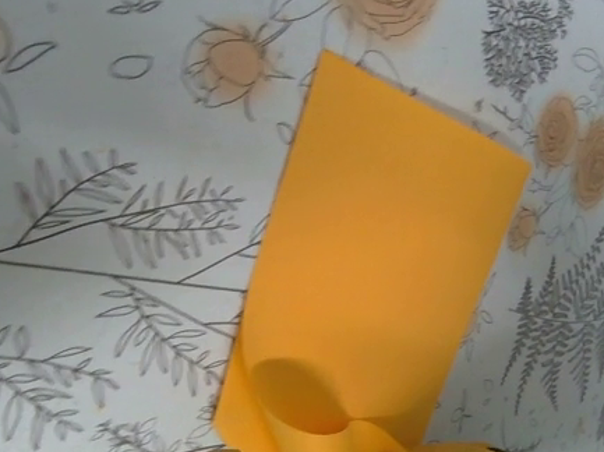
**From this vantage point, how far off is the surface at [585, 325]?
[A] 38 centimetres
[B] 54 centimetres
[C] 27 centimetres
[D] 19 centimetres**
[C]

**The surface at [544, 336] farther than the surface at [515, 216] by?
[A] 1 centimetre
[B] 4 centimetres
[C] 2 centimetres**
[B]

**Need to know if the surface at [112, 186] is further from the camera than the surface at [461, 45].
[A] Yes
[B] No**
[B]

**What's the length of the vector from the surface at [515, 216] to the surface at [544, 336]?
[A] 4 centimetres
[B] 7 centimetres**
[B]

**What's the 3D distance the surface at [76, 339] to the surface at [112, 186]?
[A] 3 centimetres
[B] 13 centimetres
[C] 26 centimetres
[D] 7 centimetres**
[A]

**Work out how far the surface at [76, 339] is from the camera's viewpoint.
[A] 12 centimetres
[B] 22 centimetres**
[A]

